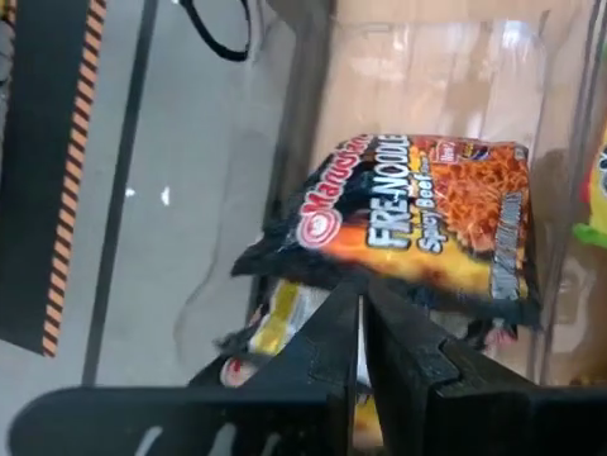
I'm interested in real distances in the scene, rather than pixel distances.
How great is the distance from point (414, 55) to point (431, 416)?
10.79 inches

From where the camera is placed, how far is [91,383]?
1601mm

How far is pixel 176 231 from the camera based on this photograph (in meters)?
1.478

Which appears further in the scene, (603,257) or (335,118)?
(335,118)

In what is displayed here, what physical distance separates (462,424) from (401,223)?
5.33 inches

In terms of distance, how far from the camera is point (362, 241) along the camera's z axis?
0.591ft

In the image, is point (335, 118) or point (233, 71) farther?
point (233, 71)

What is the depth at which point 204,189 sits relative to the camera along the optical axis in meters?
1.445

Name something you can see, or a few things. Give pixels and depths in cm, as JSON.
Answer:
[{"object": "dark spicy-beef packet", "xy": [421, 209], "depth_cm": 18.4}]

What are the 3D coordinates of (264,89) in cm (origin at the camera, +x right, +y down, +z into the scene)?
(-2.9, -10.7, 32.0)

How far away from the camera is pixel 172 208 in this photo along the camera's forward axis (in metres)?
1.495

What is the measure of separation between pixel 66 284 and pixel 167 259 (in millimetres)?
524

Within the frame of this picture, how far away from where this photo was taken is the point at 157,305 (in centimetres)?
148.8

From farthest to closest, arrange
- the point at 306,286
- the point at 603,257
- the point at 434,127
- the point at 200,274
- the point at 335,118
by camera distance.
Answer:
the point at 200,274 > the point at 335,118 > the point at 434,127 > the point at 603,257 > the point at 306,286

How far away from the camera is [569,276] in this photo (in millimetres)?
231

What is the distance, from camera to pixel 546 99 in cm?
24.3

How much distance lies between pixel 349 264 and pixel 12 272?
2090 mm

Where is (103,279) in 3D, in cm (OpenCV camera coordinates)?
(-76.3, 19.6, 160.8)
